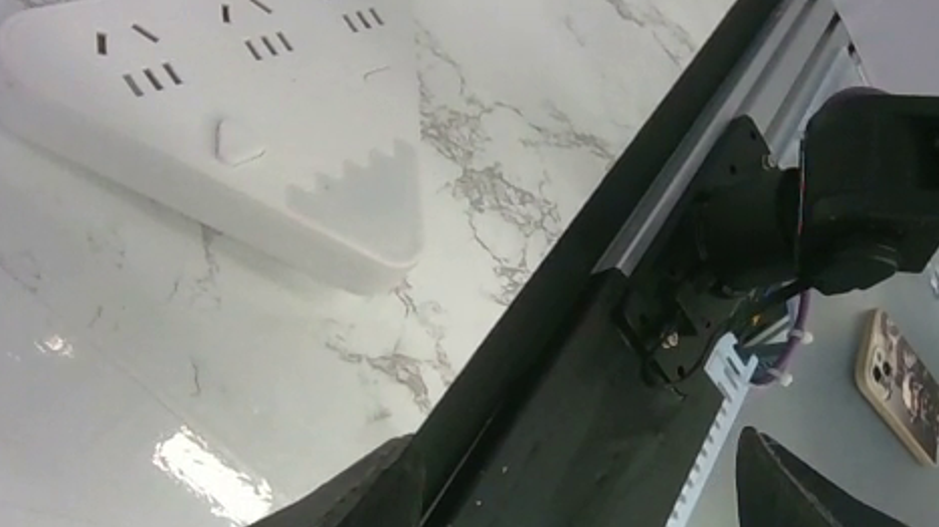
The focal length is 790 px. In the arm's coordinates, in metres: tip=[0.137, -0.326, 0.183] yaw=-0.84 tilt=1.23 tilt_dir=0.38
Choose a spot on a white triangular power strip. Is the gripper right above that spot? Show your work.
White triangular power strip: at (234, 109)
Going straight down, the gripper lands at: (233, 484)
Offset right in the image ≈ -0.025 m
Offset up in the image ≈ 0.115 m
Image right, in the arm's axes = (cos(yaw), sin(yaw)) = (cos(-0.84), sin(-0.84)) = (0.667, -0.745)
Image up, in the arm's axes = (-sin(yaw), cos(yaw)) = (0.745, 0.667)
Move = offset right × image right + offset up × image up = -0.025 × (0.667, -0.745) + 0.115 × (0.745, 0.667) = (0.069, 0.095) m
New position = tip + move = (0.137, -0.326) + (0.069, 0.095) = (0.206, -0.231) m
Distance to move = √(0.069² + 0.095²) = 0.117 m
Lined up (within 0.02 m)? 0.117 ≥ 0.02, so no
